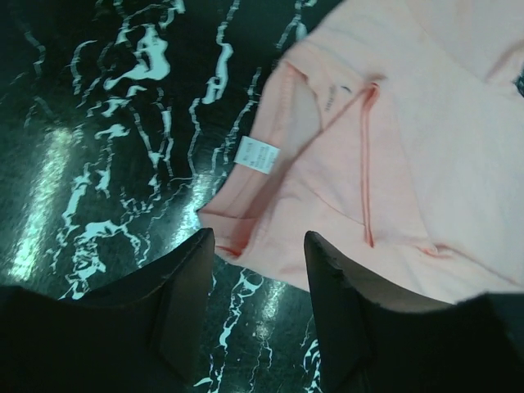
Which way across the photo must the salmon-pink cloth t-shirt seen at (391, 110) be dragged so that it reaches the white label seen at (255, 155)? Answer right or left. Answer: Left.
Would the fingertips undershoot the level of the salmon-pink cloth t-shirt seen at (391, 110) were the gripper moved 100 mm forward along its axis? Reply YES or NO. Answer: YES.
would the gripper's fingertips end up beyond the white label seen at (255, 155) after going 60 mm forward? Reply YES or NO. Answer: NO.
